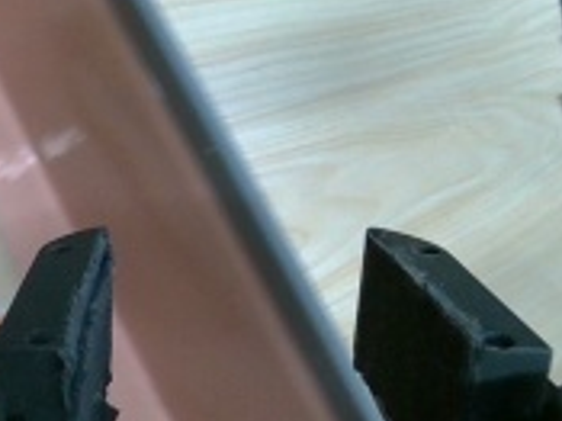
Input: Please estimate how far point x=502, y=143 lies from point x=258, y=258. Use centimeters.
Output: 23.6 cm
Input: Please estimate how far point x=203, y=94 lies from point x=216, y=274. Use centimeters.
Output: 4.5 cm
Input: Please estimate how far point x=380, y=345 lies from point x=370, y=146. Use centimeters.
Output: 22.9 cm
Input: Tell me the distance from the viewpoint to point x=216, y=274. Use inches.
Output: 7.0 in
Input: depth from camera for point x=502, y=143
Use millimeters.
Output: 367 mm
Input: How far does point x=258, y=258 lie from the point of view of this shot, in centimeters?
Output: 16.6 cm
